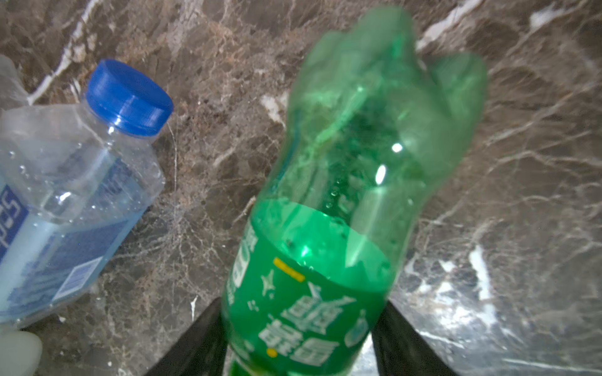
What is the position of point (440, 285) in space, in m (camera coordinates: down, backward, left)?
(0.048, -0.108, -0.072)

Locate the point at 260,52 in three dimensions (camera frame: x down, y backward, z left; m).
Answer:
(-0.070, -0.119, 0.023)

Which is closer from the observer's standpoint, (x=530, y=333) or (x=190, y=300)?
(x=530, y=333)

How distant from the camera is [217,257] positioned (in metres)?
0.14

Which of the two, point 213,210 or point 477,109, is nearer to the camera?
point 477,109

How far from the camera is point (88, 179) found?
9.4 cm

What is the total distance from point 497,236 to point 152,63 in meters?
0.21

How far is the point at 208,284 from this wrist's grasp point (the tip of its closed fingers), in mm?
78

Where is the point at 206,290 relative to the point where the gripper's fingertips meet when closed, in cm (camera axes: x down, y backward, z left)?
(1.6, -4.8, 6.3)

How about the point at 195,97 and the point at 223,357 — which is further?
the point at 195,97

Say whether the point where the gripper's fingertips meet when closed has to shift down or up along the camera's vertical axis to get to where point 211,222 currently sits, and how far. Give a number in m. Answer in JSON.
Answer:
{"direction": "up", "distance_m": 0.028}

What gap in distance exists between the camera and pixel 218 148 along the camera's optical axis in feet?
0.43

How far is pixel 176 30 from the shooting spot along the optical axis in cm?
12.9

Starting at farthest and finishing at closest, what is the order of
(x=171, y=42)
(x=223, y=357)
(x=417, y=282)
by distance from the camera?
(x=171, y=42), (x=417, y=282), (x=223, y=357)

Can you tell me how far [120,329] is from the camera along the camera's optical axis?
0.540 feet

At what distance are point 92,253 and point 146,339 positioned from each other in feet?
0.26

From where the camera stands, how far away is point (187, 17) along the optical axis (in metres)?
0.13

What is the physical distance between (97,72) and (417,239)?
0.547 ft

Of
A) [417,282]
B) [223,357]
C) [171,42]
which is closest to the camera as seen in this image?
[223,357]

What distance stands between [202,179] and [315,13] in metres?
0.11

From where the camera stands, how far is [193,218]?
5.49 inches

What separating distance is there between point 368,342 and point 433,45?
15.0cm

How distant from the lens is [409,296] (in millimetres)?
112

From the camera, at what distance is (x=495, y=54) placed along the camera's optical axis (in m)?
0.09

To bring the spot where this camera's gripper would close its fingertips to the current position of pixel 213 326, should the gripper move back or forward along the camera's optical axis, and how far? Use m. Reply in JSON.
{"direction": "back", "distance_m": 0.018}

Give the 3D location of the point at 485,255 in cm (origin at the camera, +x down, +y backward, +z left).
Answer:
(3.2, -10.2, -9.0)

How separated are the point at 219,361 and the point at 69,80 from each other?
0.20 metres
